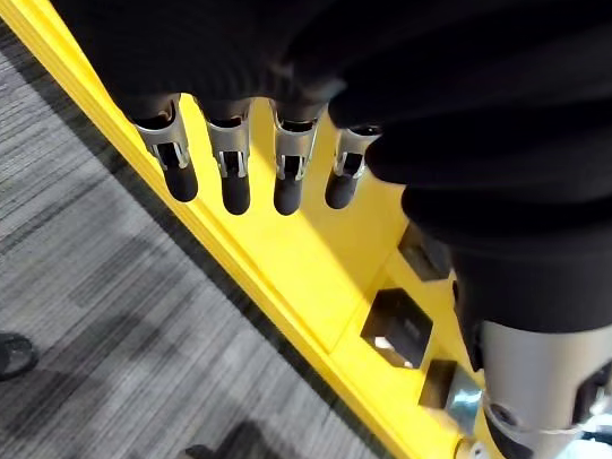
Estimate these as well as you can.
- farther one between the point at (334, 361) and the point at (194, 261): point at (194, 261)
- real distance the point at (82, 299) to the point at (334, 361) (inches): 16
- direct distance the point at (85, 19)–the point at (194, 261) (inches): 24
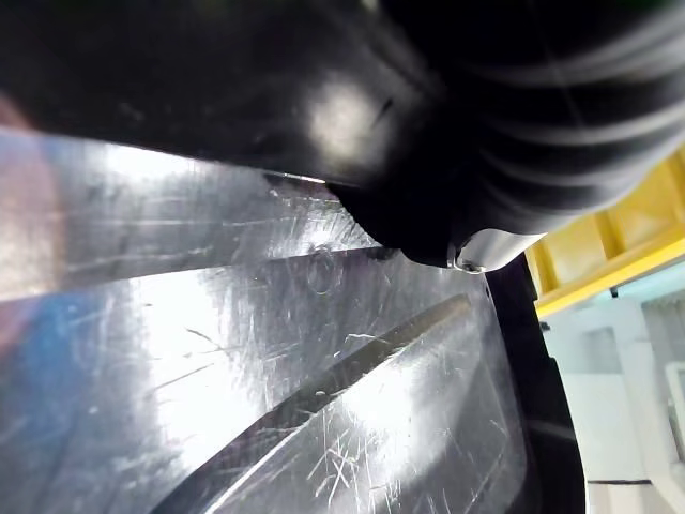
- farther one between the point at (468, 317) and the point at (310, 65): point at (468, 317)
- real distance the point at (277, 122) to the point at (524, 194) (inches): 2
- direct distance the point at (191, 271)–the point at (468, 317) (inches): 5
